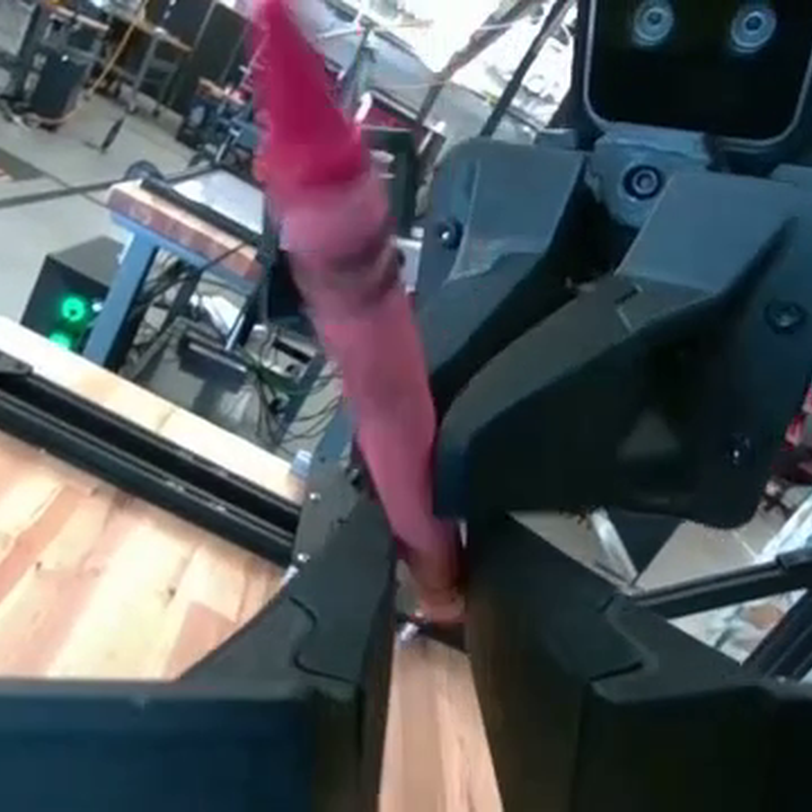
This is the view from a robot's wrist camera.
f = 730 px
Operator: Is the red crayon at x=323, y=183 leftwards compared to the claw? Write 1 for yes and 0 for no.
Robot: 1
